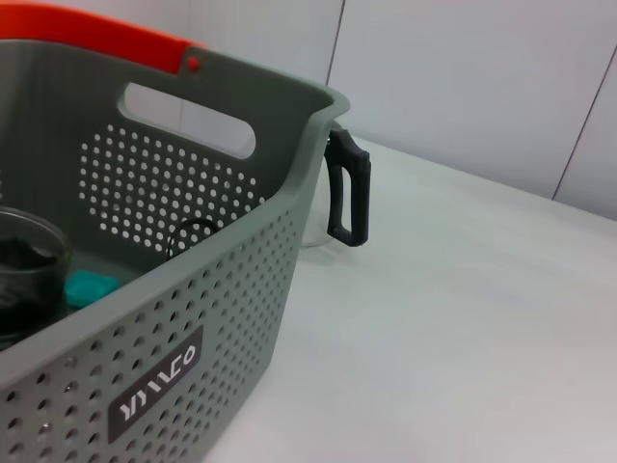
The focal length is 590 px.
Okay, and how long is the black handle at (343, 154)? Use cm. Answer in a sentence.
I'd put the black handle at (343, 154) at 11.1 centimetres.

